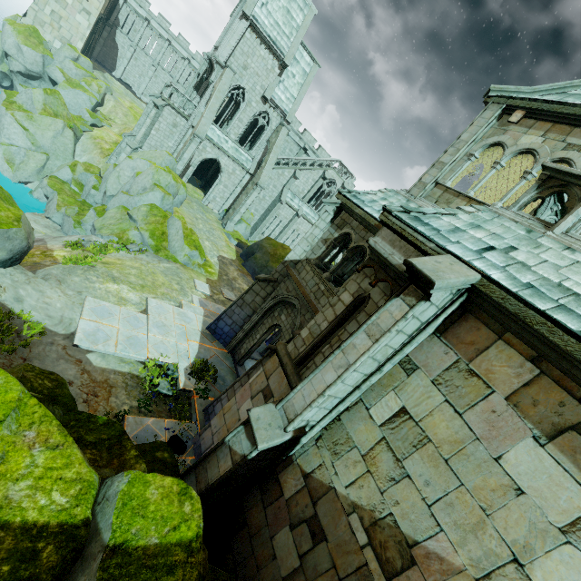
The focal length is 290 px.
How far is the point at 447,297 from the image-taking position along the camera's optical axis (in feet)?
16.0

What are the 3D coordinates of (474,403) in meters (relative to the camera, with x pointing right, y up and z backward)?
(2.78, -1.71, -4.39)

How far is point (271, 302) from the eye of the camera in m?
12.5

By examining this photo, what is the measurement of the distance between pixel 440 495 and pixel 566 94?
1210cm

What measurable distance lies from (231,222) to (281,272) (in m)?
19.5

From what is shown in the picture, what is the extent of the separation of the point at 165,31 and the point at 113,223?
167 ft

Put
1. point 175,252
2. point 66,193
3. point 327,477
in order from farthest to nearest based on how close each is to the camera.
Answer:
point 66,193 → point 175,252 → point 327,477

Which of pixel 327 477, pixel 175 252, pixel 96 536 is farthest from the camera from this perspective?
pixel 175 252

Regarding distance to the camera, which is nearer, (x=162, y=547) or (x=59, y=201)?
(x=162, y=547)

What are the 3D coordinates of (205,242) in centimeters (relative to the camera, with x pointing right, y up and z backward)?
(-682, 383, -2333)

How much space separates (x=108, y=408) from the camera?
8.04 m

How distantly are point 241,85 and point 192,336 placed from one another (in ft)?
85.1

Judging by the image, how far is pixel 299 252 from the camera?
39.5 ft

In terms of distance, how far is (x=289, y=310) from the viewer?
38.9ft

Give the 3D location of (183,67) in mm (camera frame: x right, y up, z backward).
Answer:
(-19358, 40445, -52719)

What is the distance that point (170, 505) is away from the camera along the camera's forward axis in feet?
9.86

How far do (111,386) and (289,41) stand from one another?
32097 millimetres

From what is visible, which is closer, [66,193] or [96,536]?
[96,536]

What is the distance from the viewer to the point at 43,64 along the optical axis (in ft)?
117

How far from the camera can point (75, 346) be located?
8.73 m

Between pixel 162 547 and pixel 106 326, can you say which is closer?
pixel 162 547

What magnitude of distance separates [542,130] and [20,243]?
50.5 ft

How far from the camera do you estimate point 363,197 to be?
10906 mm
